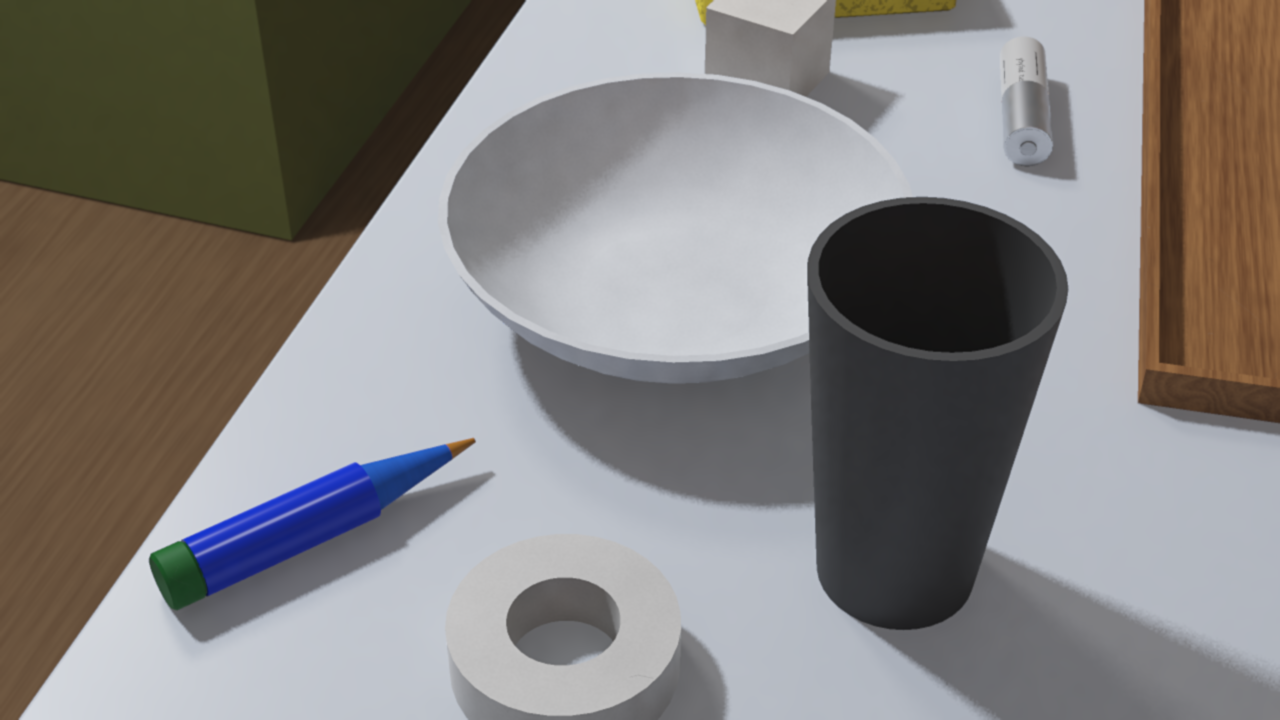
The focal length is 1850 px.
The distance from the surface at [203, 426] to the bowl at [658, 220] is 1.12 m.
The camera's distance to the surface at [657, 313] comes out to 0.64 m.
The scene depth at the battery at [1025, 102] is 0.71 m.
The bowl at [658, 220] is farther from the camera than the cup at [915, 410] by 0.21 m.
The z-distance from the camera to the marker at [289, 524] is 0.54 m.
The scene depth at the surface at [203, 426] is 1.71 m.
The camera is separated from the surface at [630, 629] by 0.51 m.
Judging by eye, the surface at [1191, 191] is 0.69 m from the camera.
